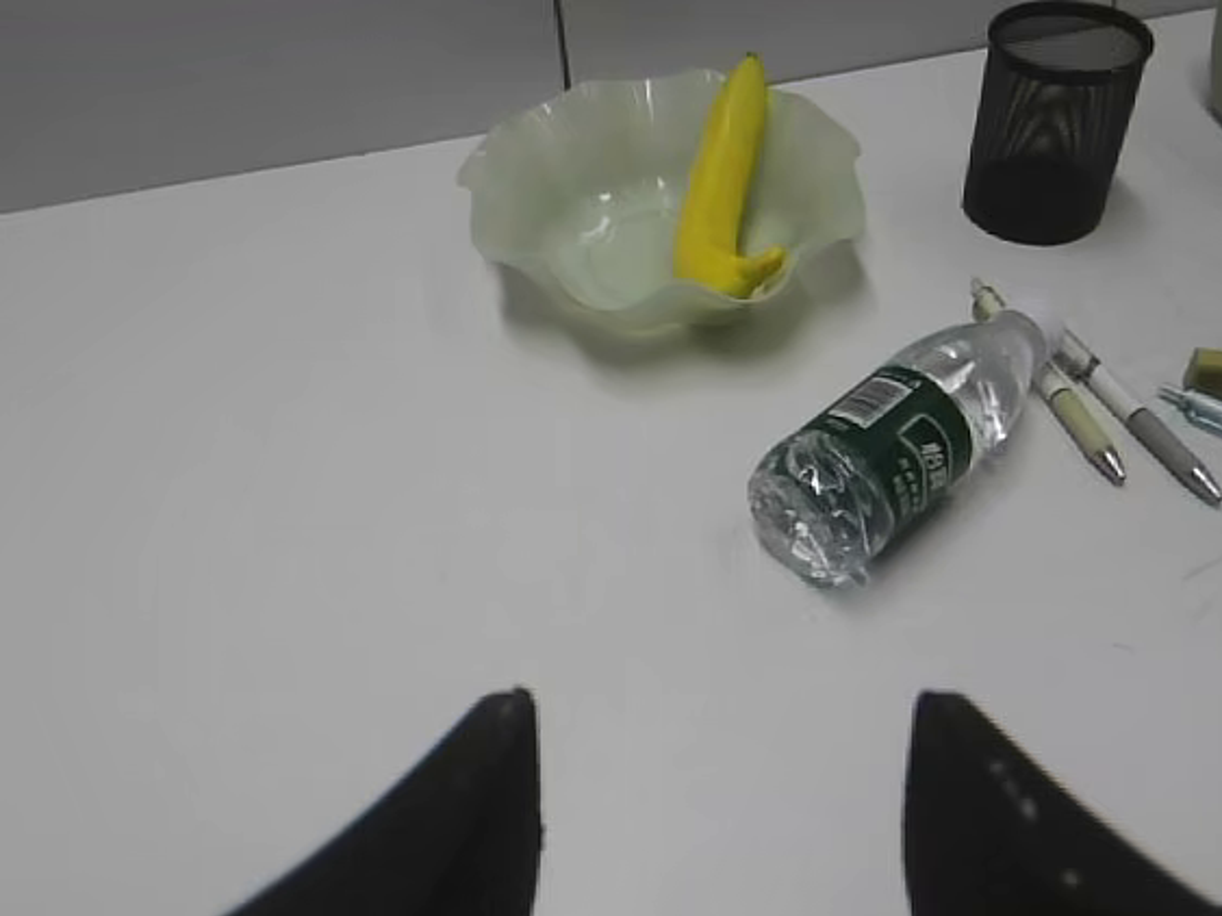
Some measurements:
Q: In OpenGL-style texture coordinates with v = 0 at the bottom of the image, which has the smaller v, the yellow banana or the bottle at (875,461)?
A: the bottle
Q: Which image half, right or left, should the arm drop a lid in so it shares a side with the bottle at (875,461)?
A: right
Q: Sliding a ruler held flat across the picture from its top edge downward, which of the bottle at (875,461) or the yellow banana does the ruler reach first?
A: the yellow banana
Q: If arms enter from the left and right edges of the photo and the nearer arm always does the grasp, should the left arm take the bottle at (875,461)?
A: no
